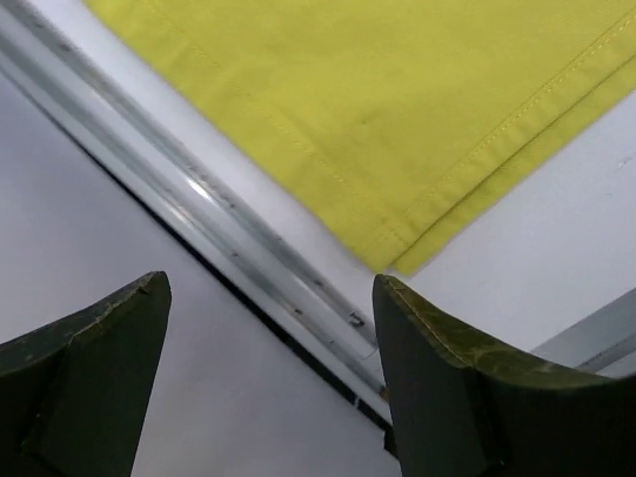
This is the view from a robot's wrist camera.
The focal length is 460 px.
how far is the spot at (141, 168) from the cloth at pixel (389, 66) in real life 0.131 meters
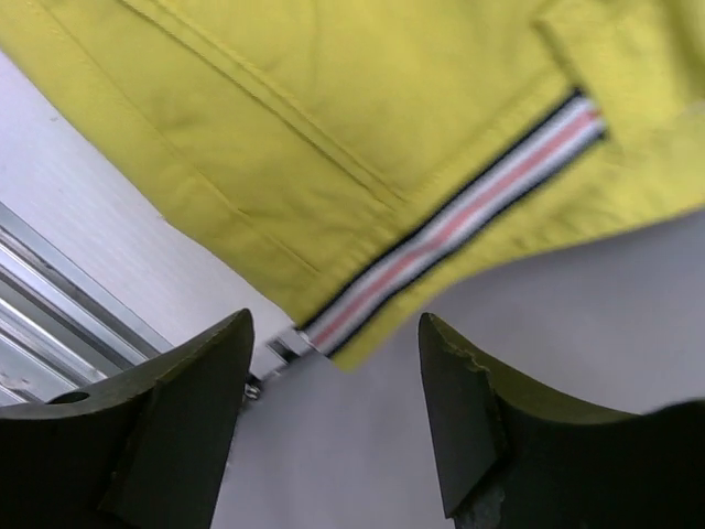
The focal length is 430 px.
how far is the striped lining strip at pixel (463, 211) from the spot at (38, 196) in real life 0.174 meters
